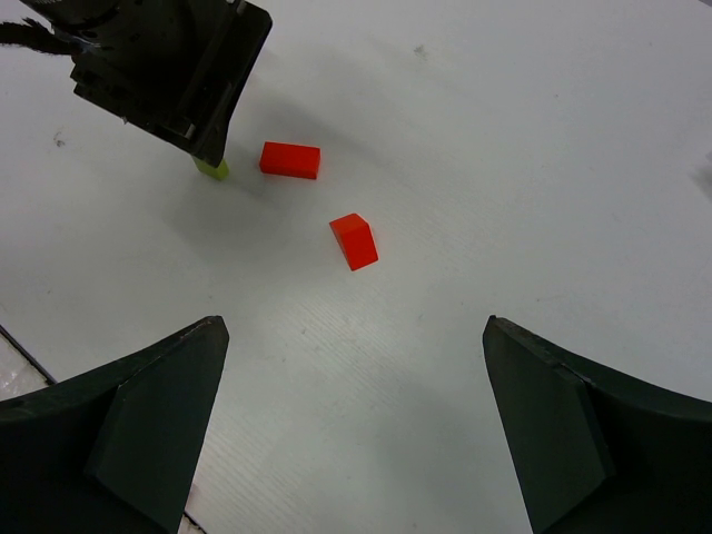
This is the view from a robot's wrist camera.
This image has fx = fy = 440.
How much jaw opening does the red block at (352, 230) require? 2.7 cm.
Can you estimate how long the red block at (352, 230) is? 4.3 cm.
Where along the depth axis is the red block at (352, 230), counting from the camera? 34.8 cm.
